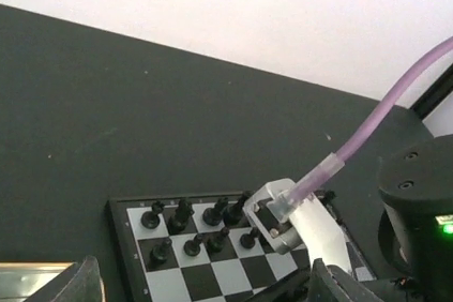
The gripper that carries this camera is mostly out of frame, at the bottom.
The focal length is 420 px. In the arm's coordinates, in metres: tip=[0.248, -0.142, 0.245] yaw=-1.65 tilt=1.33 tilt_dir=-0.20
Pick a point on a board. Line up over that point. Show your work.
Board: pixel (182, 291)
Where the gripper would land: below the image
Gap right in the image ≈ 0.080 m
Gap up in the image ≈ 0.131 m
Image right, in the arm's axes = (cos(yaw), sin(yaw)) = (cos(-1.65), sin(-1.65)) = (-0.079, -0.997)
Image up, in the arm's axes = (-sin(yaw), cos(yaw)) = (0.997, -0.079)
Move = gap right × image right + gap up × image up = 0.080 × (-0.079, -0.997) + 0.131 × (0.997, -0.079) = (0.124, -0.090) m
Goal = tip + move = (0.248, -0.142) + (0.124, -0.090) = (0.372, -0.232) m
Length of the move = √(0.124² + (-0.090)²) = 0.153 m
Lined up before moving (within 0.02 m)? 0.153 ≥ 0.02, so no
